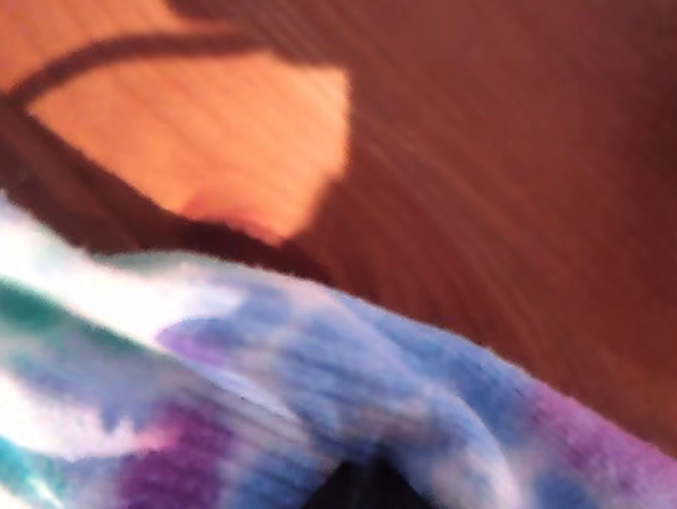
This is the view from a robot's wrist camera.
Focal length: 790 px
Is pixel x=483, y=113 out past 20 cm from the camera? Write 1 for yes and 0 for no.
0
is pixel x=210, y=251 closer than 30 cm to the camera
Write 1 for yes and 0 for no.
1
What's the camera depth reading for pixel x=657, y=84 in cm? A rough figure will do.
12
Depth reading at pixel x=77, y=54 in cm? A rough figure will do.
14
